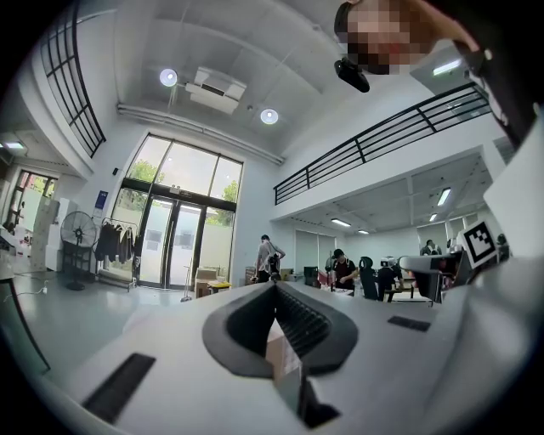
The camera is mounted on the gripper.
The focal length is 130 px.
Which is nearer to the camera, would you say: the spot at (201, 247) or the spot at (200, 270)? spot at (200, 270)
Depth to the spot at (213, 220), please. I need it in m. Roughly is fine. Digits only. 3.6
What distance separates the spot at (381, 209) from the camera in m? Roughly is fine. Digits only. 3.3
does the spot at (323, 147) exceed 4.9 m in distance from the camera Nope
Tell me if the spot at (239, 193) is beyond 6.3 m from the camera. Nope
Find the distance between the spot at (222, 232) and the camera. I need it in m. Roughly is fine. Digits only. 3.7
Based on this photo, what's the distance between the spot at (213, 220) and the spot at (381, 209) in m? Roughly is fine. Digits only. 5.2
